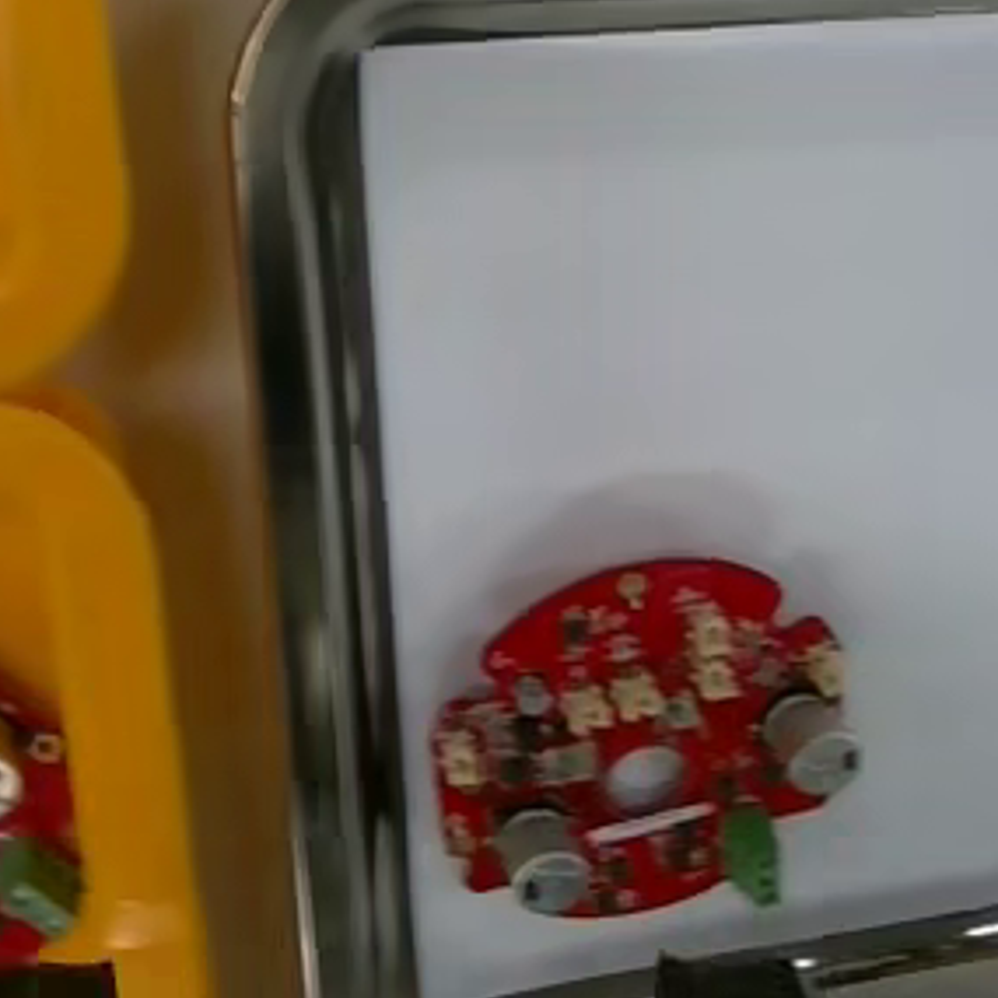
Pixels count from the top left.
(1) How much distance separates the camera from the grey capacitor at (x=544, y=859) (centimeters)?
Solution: Approximately 28.0 centimeters.
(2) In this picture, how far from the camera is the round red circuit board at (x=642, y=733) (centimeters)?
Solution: Approximately 29.1 centimeters.
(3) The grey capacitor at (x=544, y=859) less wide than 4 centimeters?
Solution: Yes.
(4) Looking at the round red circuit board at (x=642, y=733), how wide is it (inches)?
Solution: Approximately 3.3 inches.
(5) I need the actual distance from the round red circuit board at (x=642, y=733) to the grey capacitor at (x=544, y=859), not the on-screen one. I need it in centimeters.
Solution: Approximately 3.3 centimeters.
